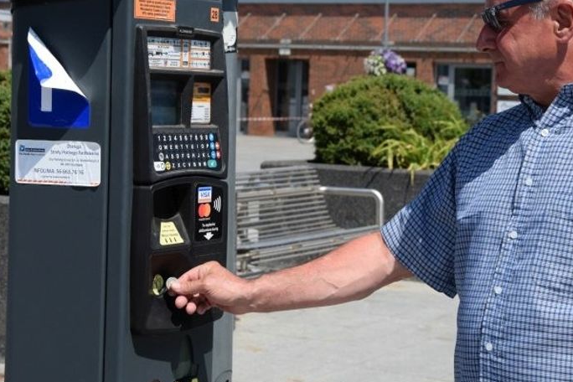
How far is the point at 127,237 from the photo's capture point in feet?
10.2

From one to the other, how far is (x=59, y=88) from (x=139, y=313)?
0.68 metres

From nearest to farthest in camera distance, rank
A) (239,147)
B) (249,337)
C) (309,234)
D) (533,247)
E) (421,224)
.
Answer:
(533,247)
(421,224)
(249,337)
(309,234)
(239,147)

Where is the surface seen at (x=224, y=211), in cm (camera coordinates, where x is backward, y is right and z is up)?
(-336, -19, -6)

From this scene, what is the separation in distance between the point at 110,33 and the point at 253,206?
6.49 m

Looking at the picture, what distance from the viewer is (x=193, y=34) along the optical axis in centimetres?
322

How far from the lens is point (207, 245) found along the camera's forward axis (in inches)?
129

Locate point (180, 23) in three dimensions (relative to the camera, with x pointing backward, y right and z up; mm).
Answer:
(-3202, -301, 475)

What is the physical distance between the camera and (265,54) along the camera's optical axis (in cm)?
3916

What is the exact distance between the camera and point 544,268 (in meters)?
2.42

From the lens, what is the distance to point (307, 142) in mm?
34101

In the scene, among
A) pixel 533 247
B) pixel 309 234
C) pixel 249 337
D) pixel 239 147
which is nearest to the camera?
pixel 533 247

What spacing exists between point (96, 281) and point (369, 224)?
7492 millimetres

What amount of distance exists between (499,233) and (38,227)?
1.44m

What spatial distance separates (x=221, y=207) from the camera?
3346 mm

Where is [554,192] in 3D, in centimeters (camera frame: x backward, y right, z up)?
(-245, 59, 0)

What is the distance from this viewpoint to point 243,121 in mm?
39484

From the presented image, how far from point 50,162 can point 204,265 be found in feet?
1.79

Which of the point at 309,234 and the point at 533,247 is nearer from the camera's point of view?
the point at 533,247

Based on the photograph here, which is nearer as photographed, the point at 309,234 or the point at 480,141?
the point at 480,141

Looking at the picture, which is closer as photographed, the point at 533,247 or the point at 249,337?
the point at 533,247

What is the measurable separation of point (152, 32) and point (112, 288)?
0.72m

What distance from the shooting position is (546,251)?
243cm
